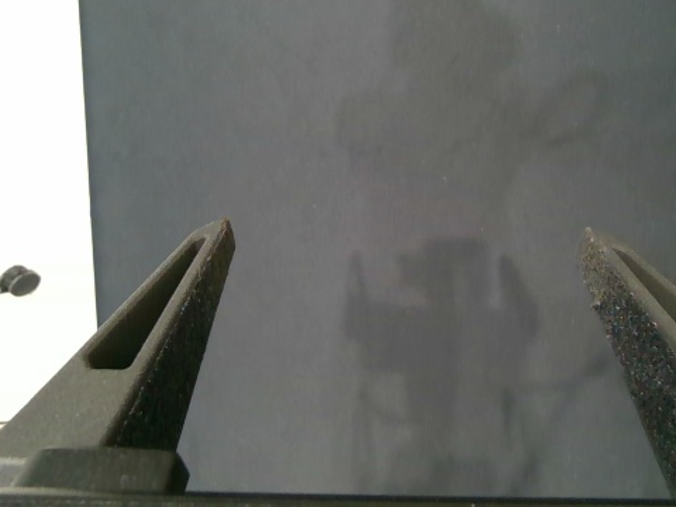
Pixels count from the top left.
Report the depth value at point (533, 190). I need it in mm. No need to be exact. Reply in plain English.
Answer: 300 mm.
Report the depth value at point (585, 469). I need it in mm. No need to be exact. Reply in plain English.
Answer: 298 mm.
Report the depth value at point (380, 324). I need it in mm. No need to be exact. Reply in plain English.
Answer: 329 mm.
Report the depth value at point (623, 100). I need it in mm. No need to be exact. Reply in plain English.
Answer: 285 mm.
